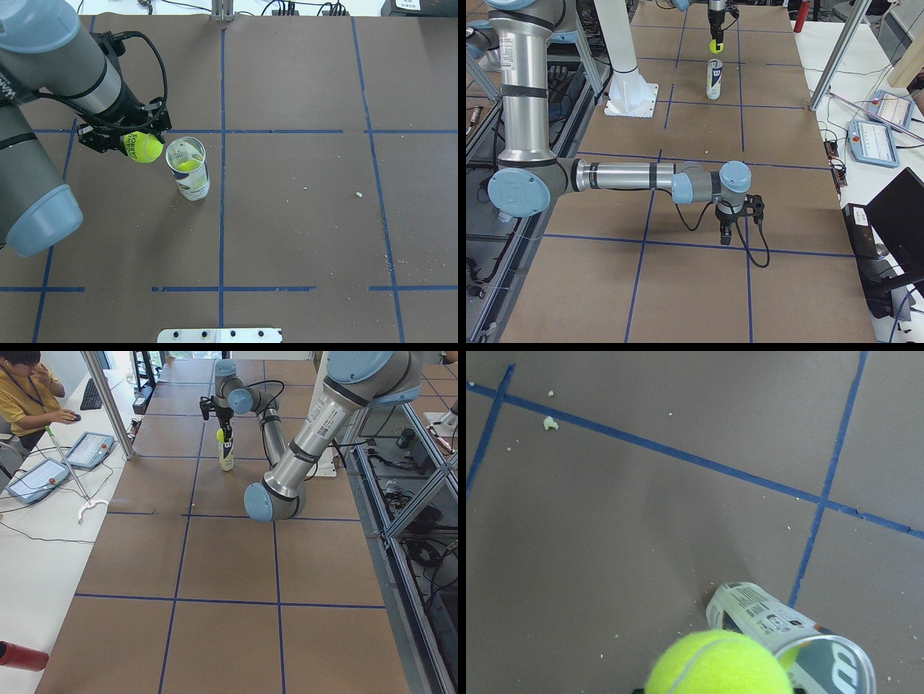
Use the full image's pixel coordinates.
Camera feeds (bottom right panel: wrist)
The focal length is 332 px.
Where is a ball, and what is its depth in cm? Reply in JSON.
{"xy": [717, 665], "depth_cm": 14.8}
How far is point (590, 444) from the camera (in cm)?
38.4
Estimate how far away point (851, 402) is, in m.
0.422
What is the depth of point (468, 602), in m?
0.372
